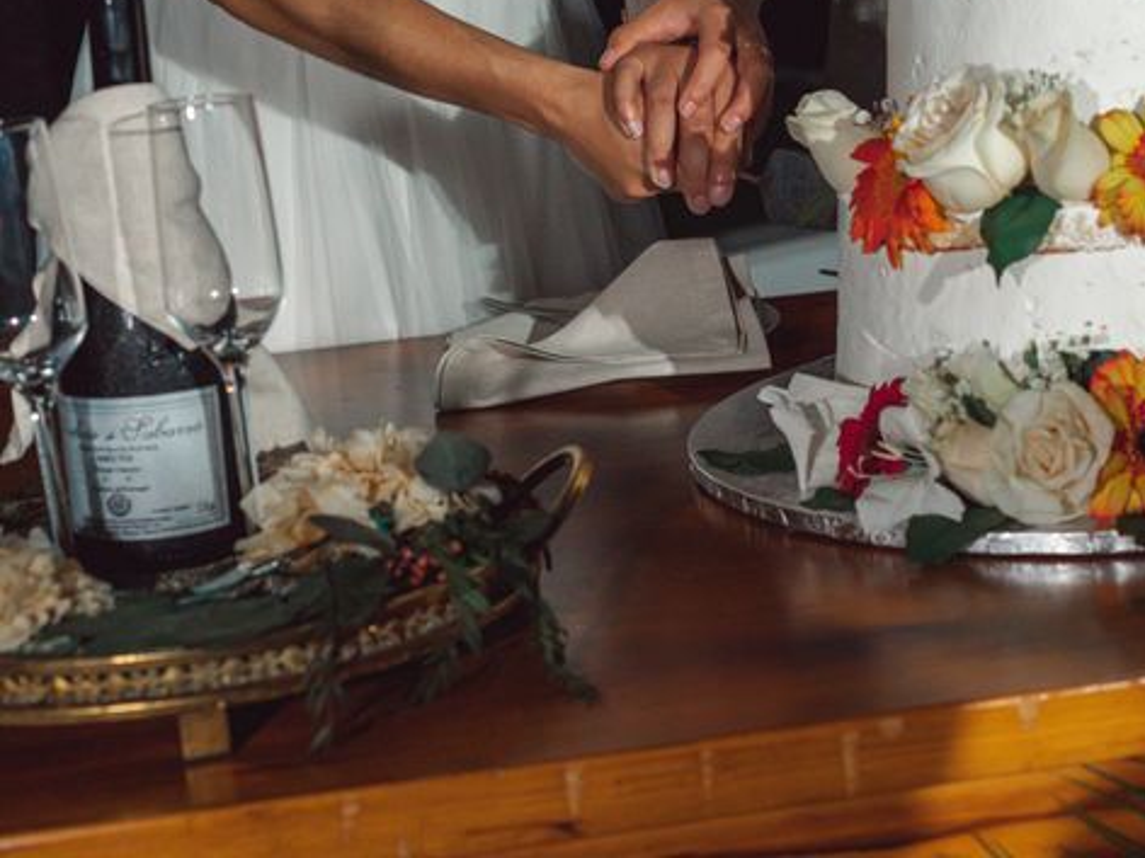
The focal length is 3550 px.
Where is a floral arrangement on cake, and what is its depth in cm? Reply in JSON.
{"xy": [1083, 442], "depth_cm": 166.8}
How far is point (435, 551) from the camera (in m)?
1.533
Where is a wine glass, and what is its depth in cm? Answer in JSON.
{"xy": [214, 236], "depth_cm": 158.6}
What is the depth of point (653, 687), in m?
1.544
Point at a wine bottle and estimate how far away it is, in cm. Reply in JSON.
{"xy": [132, 364], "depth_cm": 163.4}
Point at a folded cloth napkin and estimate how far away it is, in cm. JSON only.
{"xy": [614, 333], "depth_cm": 211.6}
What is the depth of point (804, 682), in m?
1.536
